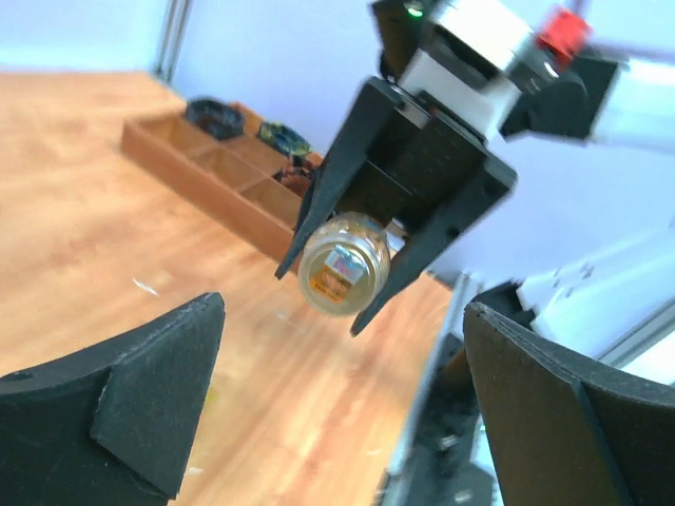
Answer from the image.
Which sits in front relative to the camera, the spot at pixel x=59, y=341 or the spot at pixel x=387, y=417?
the spot at pixel x=59, y=341

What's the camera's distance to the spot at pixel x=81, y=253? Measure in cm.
40.4 cm

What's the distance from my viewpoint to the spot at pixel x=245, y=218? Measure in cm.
52.6 cm

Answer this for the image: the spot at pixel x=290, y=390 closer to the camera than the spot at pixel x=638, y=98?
nope

